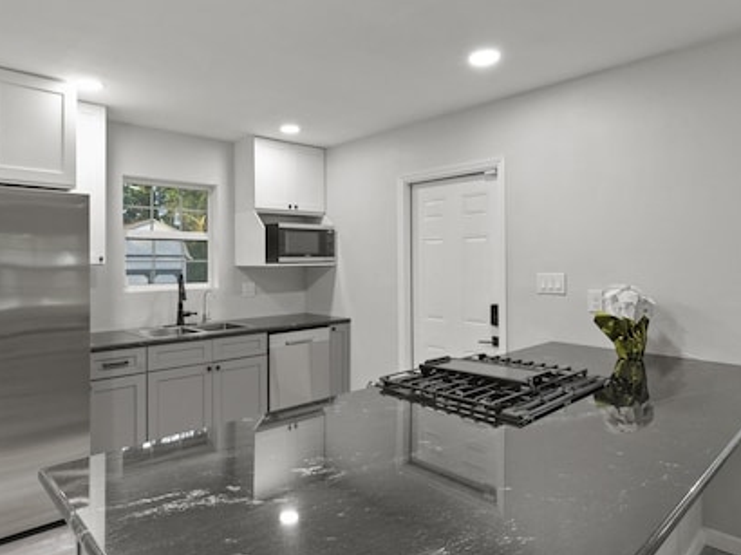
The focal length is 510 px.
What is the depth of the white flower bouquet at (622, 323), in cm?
242.8
